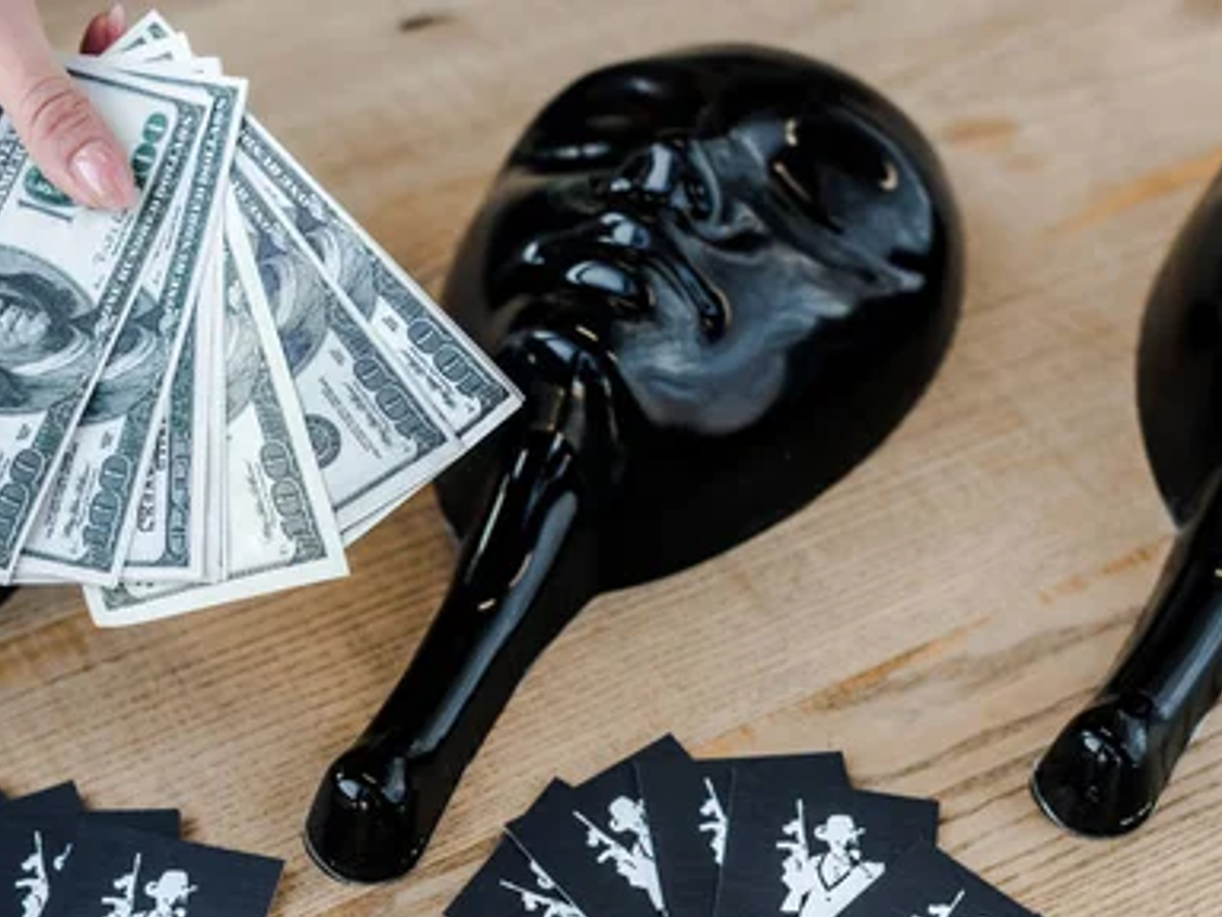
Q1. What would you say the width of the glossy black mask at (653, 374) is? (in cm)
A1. 13.2

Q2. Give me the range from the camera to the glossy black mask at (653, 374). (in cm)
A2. 90.2

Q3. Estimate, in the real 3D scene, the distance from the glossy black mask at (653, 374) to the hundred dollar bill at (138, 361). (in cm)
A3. 15.2

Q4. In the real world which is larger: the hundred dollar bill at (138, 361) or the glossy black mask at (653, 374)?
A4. glossy black mask

